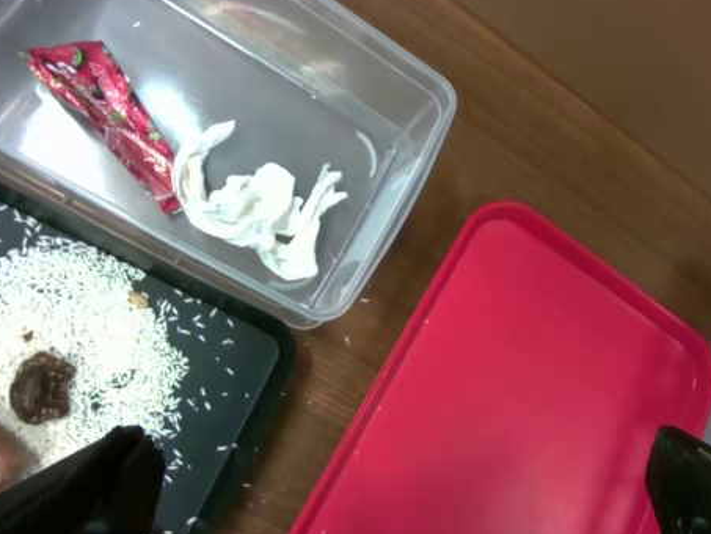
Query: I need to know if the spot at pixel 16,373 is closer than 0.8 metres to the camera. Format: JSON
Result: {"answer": true}
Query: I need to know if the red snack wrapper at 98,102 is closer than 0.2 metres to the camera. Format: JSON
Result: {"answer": false}
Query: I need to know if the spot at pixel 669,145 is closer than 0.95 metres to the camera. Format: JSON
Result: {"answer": true}
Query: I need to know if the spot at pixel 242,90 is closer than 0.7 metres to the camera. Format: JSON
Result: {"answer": true}
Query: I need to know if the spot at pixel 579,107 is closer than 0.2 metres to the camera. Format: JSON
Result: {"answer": false}
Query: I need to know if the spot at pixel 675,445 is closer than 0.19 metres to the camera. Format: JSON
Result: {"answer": true}
